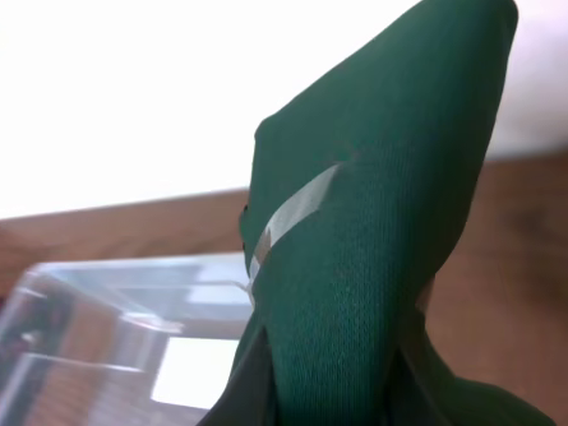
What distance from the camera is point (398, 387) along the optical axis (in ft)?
0.22

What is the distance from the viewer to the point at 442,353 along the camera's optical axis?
0.35 metres

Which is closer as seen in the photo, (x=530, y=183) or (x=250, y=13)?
(x=250, y=13)

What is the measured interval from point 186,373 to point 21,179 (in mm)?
529

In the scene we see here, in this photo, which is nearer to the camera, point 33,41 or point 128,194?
point 33,41

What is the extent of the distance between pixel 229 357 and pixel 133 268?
5.62 inches

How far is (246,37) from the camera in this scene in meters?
0.37

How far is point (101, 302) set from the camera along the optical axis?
1.795 feet

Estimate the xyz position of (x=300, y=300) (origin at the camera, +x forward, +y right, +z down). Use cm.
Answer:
(7.7, 0.3, 1.6)

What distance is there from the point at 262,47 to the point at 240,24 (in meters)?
0.03

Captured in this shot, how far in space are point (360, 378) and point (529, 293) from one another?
33.0 centimetres

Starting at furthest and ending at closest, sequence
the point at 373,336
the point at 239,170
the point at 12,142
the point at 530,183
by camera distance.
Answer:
1. the point at 12,142
2. the point at 239,170
3. the point at 530,183
4. the point at 373,336

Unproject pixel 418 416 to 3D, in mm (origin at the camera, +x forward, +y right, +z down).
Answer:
(57, 19, 29)

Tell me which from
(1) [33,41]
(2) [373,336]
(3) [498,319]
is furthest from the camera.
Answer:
(1) [33,41]

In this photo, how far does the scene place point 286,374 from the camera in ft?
0.23

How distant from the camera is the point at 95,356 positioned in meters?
0.54

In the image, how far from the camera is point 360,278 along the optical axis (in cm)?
7.4

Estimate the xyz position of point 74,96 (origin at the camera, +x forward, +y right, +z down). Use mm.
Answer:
(519, -248, -140)

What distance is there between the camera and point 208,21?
367mm

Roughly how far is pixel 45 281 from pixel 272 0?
39.5 centimetres

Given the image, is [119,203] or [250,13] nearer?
[250,13]

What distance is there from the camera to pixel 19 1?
0.41 m

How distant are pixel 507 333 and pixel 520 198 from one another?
0.13m
